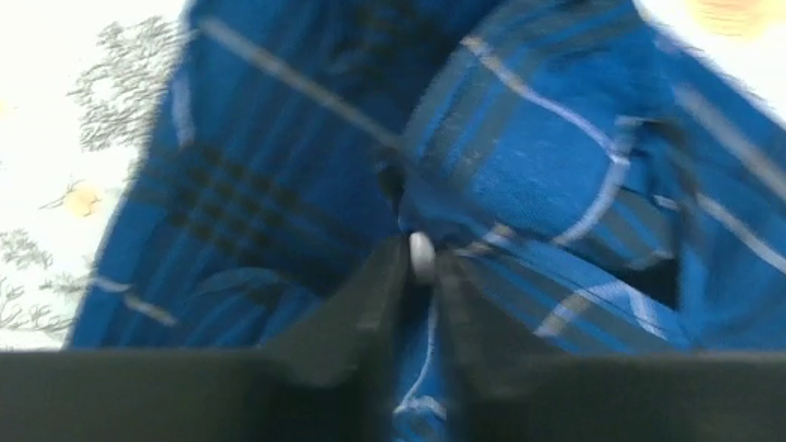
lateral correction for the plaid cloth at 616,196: right
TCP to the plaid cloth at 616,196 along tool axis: 1.5 inches
